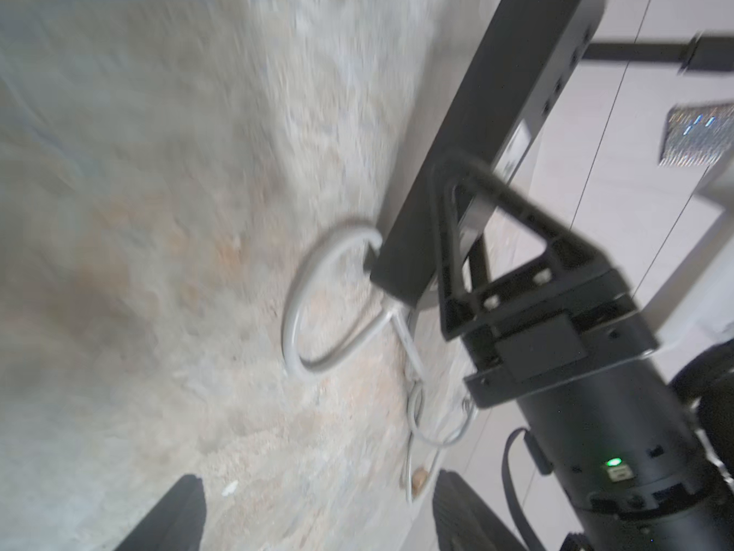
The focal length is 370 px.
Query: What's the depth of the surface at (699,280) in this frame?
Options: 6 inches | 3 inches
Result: 6 inches
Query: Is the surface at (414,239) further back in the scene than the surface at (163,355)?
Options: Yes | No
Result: Yes
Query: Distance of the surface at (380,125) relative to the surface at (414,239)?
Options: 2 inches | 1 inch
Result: 2 inches
